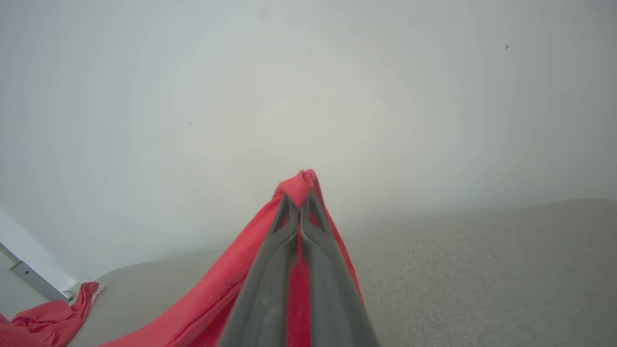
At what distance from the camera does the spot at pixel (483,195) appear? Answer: Roughly 440 mm.
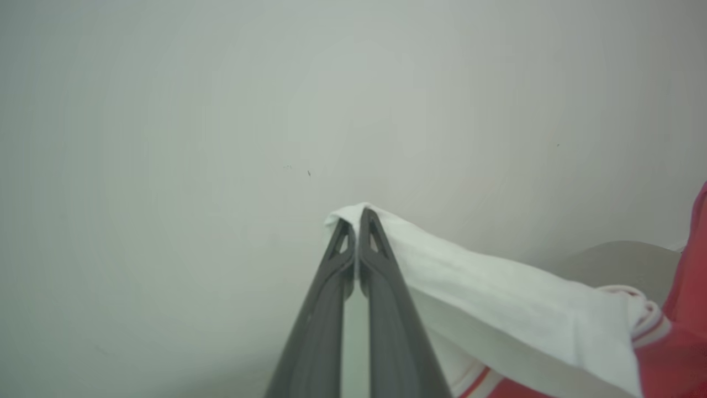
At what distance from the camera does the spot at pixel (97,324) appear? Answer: Roughly 428 mm.
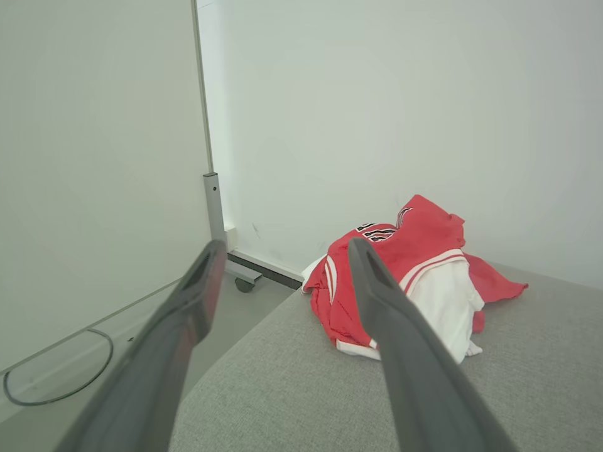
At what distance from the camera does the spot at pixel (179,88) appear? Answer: Roughly 802 mm.
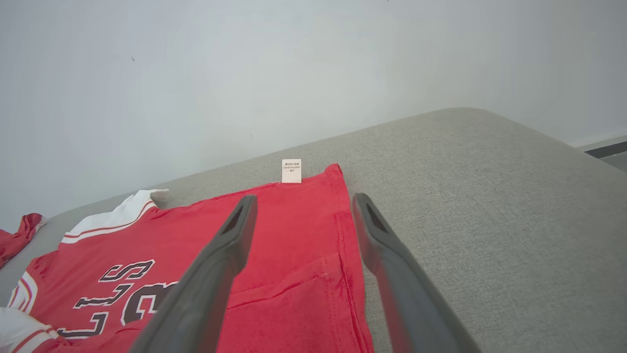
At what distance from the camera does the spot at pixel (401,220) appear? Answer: Roughly 231 mm.
